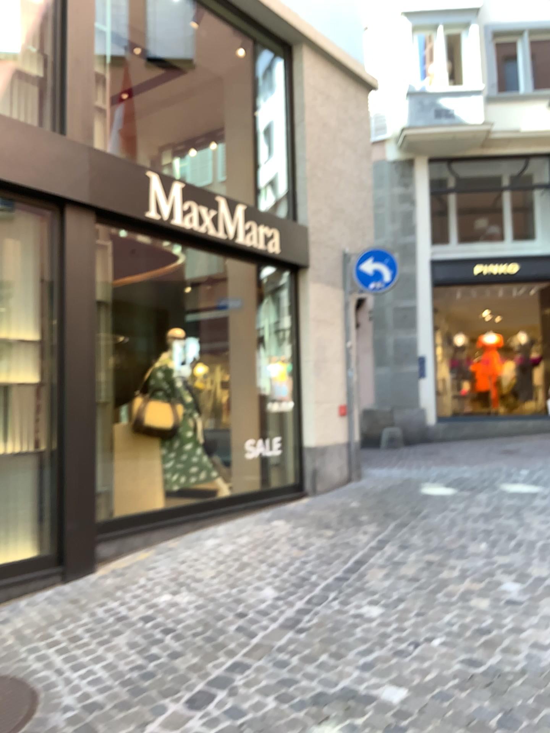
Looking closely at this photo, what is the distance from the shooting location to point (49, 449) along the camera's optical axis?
171 inches

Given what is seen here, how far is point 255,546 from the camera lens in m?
4.80

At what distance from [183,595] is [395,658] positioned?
1.50m

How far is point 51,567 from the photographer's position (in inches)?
172

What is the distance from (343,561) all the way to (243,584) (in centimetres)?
77

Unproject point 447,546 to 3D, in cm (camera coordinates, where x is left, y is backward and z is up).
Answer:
(-123, -448, -132)

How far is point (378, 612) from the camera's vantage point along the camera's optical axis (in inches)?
135

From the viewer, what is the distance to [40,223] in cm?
441

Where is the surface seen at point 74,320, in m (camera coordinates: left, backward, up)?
(1.46, -4.48, 0.32)

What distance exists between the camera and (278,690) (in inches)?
107

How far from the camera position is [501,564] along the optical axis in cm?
399

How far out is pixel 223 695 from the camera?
2723 millimetres

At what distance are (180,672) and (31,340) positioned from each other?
245 centimetres

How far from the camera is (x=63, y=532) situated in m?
4.40

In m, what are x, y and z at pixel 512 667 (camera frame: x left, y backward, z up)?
(-1.03, -2.70, -1.32)
